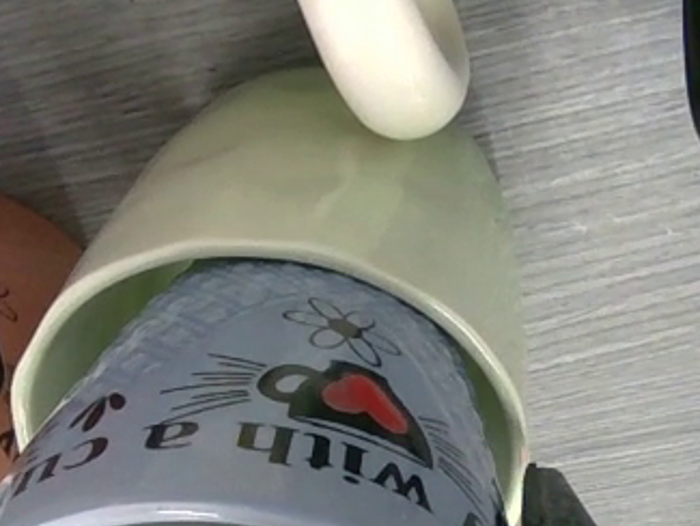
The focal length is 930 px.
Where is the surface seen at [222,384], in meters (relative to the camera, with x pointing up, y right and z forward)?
(-0.014, -0.014, 0.107)

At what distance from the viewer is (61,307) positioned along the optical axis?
0.14 meters

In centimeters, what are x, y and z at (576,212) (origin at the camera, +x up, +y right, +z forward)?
(1.3, 5.6, 22.8)

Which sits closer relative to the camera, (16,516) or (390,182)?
(16,516)

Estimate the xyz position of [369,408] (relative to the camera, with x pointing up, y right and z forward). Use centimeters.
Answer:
(-1.7, 0.2, 10.7)

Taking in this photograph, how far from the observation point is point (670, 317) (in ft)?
0.78

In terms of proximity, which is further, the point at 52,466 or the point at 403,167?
the point at 403,167

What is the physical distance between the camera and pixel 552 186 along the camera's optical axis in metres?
0.23

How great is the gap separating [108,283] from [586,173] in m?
0.12

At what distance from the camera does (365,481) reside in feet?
0.32

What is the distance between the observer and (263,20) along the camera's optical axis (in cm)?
21.6

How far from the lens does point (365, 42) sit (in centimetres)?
14.0

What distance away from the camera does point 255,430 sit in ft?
0.33

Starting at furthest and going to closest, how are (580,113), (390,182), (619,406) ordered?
(619,406)
(580,113)
(390,182)

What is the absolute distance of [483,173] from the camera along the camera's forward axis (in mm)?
201

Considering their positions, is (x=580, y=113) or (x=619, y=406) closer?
(x=580, y=113)

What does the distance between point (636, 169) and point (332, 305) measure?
4.82 inches

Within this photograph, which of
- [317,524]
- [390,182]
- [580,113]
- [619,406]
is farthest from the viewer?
[619,406]

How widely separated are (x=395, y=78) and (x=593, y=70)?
0.281 ft

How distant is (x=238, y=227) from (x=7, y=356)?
2.77 inches

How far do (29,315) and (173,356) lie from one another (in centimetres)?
9.6

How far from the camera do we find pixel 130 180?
0.24 meters

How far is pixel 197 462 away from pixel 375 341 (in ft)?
0.11
